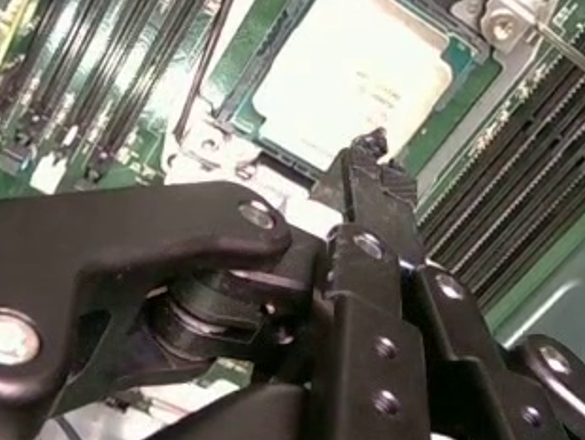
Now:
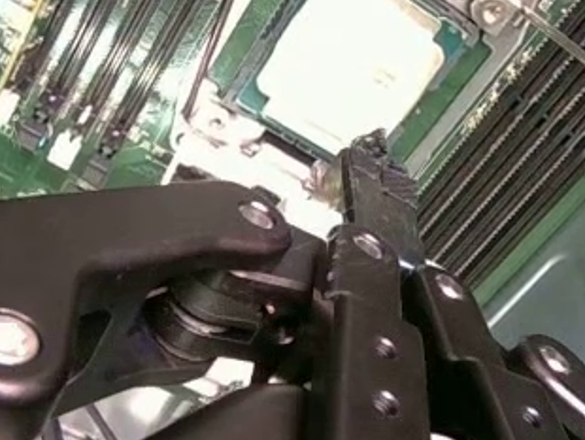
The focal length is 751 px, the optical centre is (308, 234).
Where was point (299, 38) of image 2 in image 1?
[297, 56]
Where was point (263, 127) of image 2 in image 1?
[259, 148]
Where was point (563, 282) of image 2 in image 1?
[576, 311]
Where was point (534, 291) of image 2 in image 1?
[546, 319]
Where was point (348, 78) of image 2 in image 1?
[349, 97]
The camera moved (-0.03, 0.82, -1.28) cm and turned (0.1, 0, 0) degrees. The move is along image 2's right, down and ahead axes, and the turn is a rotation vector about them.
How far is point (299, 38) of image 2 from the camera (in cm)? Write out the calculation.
Same point in image 1: (297, 56)
Lens distortion: small
Corrected for the turn = (297, 56) rotated by (-0.1, 0, 0) degrees = (297, 57)
Shift in y = 57 - 38 = 19 px
Pixels from centre = 57 - 234 = -177 px
Depth = (focal length * move down - pixels from centre * move ahead) / shift = (751 * 0.82 - (-177) * (-1.28)) / 19 = (615.82 - 226.56) / 19 = 389.26 / 19 = 20.5 cm
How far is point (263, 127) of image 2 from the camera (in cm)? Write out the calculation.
Same point in image 1: (259, 148)
Lens distortion: small
Corrected for the turn = (259, 148) rotated by (-0.1, 0, 0) degrees = (259, 149)
Shift in y = 149 - 127 = 22 px
Pixels from centre = 149 - 234 = -85 px
Depth = (focal length * move down - pixels from centre * move ahead) / shift = (751 * 0.82 - (-85) * (-1.28)) / 22 = (615.82 - 108.8) / 22 = 507.02 / 22 = 23.0 cm
